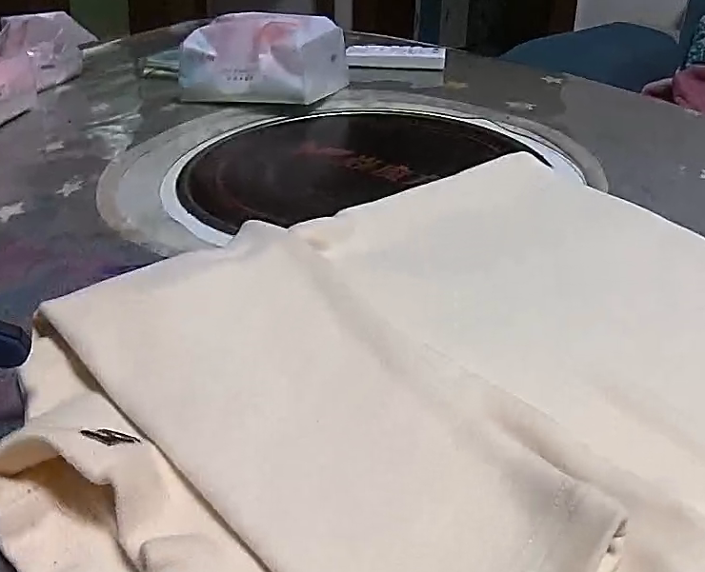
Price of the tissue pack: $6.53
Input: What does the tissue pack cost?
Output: The tissue pack costs $6.53.
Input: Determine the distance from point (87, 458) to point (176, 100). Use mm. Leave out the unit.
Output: 471
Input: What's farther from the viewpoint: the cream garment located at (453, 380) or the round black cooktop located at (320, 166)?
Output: round black cooktop
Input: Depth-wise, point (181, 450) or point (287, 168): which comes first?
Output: point (181, 450)
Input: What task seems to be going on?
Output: It looks like a cream garment is being folded on the table.
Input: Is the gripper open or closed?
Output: The gripper can't be seen clearly enough to tell whether it is open or closed.
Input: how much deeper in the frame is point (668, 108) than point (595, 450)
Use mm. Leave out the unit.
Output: 403
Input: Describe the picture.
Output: A cream garment lies partly folded on a grey table with star patterns, in front of a round black panel and a pastel tissue pack.
